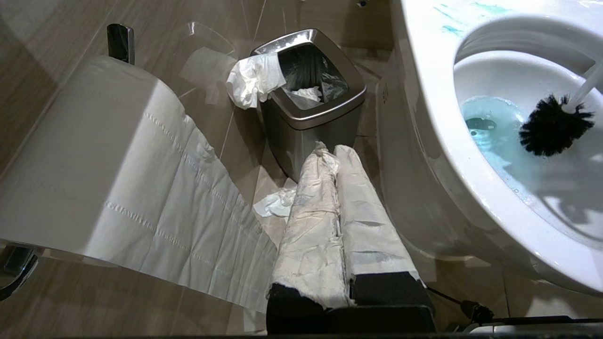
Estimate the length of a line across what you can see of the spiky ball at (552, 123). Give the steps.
True size ≈ 8.5 cm
Edge pixels: (536, 105), (571, 145)
Size in the image = sqrt((571 - 536)^2 + (145 - 105)^2) = 53 px
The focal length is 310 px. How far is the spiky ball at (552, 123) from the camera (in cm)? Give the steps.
Depth = focal length * true size / size in the image = 310 * 8.5 / 53 = 49.7 cm
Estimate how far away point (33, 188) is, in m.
0.137
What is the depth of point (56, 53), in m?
0.213
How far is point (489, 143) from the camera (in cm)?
60.9
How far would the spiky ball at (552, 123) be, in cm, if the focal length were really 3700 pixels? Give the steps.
Depth = focal length * true size / size in the image = 3700 * 8.5 / 53 = 593.4 cm
